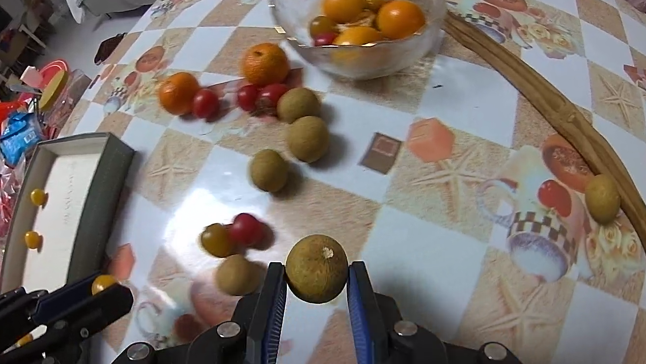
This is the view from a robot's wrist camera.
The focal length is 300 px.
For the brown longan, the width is 1.0 inches.
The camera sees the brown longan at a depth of 4.3 inches.
